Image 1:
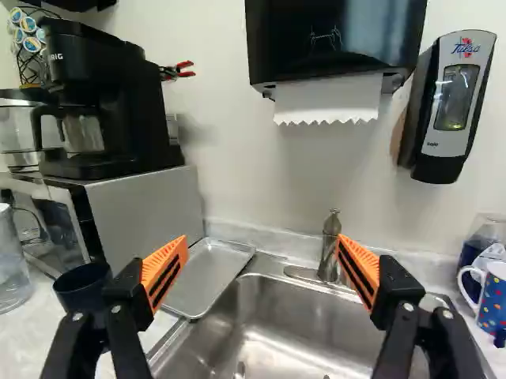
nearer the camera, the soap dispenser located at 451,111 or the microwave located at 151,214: The soap dispenser.
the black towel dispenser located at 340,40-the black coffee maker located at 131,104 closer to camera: The black towel dispenser.
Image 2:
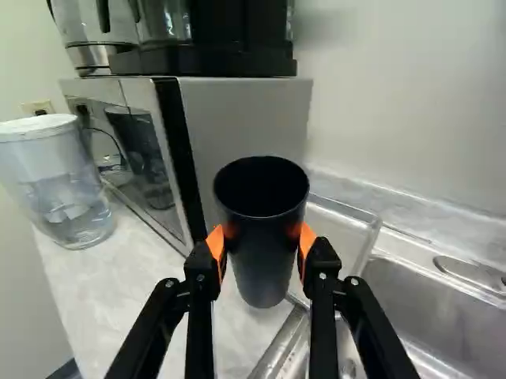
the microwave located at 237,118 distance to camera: 29.0 cm.
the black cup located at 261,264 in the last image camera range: 16.6 cm.
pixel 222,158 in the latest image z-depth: 29.1 cm.
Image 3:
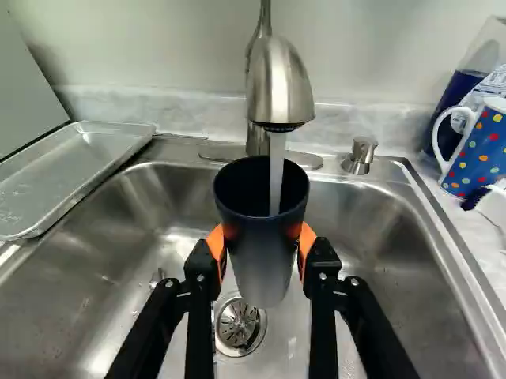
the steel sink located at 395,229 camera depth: 31.8 cm.
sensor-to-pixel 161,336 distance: 10.1 cm.
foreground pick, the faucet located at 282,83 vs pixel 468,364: The faucet located at 282,83.
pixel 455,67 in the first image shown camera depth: 35.3 cm.
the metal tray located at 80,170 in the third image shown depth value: 36.2 cm.
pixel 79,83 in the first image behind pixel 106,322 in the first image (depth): 29.6 cm.
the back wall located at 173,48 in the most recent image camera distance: 38.0 cm.
